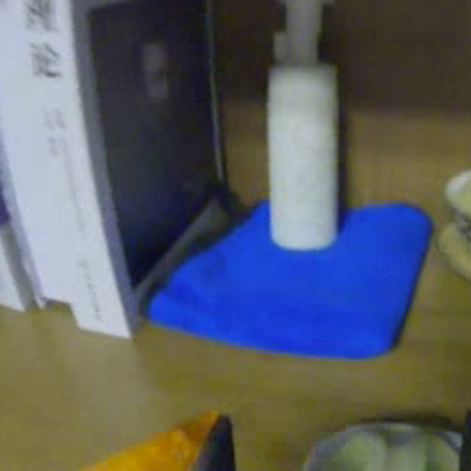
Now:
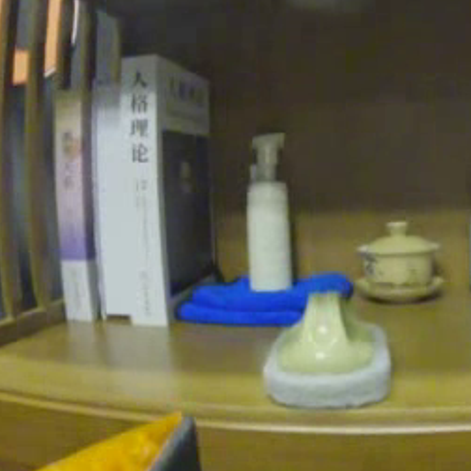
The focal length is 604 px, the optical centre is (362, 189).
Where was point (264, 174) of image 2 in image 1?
[298, 53]
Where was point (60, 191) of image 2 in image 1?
out of view
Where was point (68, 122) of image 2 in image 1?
out of view
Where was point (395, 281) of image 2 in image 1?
out of view
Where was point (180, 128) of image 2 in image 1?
out of view
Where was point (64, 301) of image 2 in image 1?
out of view
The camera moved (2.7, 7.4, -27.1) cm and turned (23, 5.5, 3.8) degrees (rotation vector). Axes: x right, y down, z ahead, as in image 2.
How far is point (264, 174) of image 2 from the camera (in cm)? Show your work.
In image 1: (298, 53)
Lens distortion: too large to triangulate
Depth by eye: about 63.2 cm
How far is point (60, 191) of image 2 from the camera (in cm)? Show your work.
In image 1: out of view, so can't triangulate
Depth by eye: about 50.6 cm
